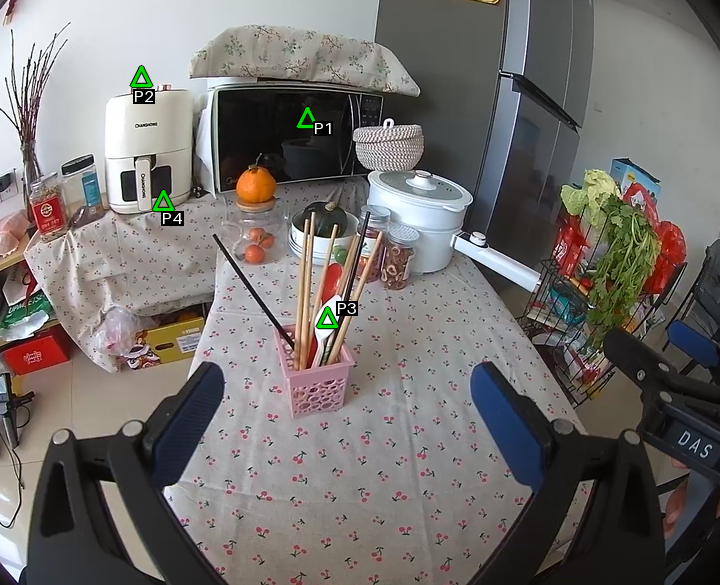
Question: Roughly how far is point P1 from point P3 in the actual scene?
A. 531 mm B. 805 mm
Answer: A

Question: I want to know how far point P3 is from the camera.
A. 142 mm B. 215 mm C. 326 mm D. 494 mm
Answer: C

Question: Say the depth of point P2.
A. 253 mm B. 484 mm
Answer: B

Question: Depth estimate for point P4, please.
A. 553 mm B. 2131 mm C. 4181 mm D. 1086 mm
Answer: A

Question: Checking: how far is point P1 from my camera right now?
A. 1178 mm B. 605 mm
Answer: B

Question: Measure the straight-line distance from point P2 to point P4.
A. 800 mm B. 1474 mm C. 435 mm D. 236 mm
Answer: C

